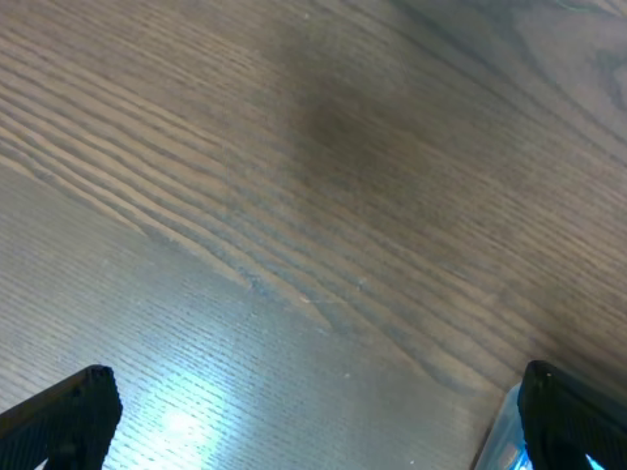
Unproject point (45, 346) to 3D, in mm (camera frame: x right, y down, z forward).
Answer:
(-178, 74, 276)

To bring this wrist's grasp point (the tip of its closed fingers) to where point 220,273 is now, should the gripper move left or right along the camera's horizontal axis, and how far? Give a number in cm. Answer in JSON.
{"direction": "left", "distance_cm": 6.0}

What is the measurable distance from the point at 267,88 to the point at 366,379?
0.685 ft

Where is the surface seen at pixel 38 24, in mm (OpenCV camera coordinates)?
(-188, -145, 286)

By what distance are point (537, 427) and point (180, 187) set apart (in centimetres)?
25.2

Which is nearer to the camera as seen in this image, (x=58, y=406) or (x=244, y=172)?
(x=58, y=406)

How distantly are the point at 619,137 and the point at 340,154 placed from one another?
198 mm

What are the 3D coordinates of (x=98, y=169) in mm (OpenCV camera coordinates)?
(-145, -44, 283)

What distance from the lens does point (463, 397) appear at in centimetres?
28.7

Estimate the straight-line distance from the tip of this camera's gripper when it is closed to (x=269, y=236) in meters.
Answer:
0.195

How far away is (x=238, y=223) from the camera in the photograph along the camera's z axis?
28.5 centimetres

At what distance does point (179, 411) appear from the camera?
10.94 inches

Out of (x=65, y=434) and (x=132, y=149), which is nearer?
(x=65, y=434)

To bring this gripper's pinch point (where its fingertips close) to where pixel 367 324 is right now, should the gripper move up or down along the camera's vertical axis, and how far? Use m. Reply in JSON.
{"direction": "down", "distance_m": 0.026}

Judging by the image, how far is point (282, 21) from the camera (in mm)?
293

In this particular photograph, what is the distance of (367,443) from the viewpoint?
28.2 centimetres

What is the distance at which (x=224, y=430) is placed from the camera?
0.279m

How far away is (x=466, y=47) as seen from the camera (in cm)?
29.7

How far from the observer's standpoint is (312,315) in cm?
28.5

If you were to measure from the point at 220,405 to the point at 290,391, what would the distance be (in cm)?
4.8

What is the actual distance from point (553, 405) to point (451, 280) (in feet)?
0.716

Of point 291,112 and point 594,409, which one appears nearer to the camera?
point 594,409

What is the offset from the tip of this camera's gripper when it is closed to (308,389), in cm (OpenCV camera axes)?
(-0.1, 6.9, 18.7)

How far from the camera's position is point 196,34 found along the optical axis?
29.0cm

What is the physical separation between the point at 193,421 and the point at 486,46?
1.068 ft
